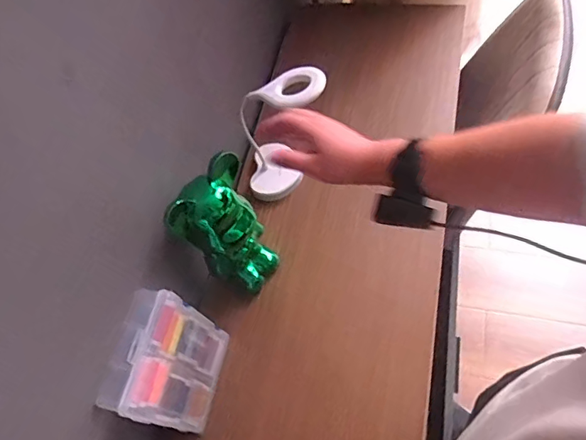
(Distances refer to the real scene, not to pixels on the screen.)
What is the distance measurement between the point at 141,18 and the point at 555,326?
1.383 meters

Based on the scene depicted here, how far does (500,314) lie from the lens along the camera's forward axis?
1.406 metres

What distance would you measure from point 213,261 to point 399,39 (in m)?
0.649

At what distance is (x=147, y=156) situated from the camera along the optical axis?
1.079 metres

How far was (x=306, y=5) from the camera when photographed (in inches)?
46.80

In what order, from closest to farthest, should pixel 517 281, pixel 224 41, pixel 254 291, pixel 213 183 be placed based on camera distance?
pixel 213 183 < pixel 254 291 < pixel 224 41 < pixel 517 281

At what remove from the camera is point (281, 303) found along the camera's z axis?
0.923 m

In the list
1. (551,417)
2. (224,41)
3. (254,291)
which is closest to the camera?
(551,417)

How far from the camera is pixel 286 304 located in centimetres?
92.5

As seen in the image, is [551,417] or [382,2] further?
[382,2]

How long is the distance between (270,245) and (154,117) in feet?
1.312

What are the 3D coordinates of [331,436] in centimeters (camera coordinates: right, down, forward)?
(6.6, 37.8, 83.6)

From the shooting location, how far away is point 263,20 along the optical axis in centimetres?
119.5

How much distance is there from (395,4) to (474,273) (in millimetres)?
757

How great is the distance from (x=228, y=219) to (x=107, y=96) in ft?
1.666

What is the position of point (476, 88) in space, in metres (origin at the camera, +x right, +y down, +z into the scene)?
(0.363, -0.260, 0.962)

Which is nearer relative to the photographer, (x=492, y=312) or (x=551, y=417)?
(x=551, y=417)

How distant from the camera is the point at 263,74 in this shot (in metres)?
1.291

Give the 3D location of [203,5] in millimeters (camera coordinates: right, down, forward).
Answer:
(-224, -532, 1176)

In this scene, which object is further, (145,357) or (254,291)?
(254,291)

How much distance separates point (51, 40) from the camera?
93.2 cm

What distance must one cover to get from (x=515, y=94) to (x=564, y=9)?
156mm

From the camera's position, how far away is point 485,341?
139.6 cm
